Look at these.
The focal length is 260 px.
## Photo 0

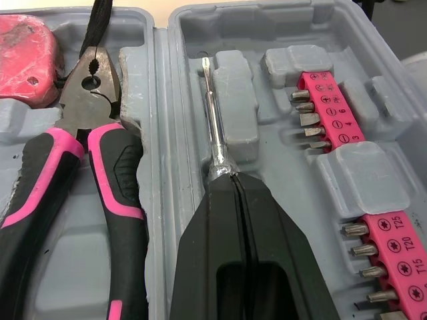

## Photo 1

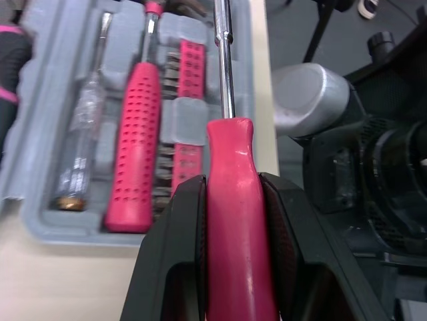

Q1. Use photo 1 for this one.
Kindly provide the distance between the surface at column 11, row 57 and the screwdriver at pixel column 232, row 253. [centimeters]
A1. 15.7 cm

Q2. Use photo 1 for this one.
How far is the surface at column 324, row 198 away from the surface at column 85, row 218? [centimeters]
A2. 21.0 cm

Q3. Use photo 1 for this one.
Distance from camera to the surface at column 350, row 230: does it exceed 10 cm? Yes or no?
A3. yes

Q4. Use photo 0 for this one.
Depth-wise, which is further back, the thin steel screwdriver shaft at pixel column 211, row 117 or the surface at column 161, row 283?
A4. the thin steel screwdriver shaft at pixel column 211, row 117

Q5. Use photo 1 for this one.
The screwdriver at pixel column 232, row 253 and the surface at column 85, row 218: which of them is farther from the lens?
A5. the surface at column 85, row 218

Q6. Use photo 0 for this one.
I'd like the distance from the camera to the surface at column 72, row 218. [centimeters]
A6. 10.5 cm

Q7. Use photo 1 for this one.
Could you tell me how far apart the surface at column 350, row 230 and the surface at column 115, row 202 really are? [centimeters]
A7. 19.7 cm

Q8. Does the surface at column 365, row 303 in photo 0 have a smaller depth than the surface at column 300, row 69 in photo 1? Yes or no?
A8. yes

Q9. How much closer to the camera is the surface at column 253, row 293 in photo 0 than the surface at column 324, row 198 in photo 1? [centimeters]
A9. 18.8 cm

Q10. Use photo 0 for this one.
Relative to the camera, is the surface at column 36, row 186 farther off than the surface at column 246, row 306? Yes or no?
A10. yes

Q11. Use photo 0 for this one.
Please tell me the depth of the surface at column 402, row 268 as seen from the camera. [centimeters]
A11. 9.0 cm

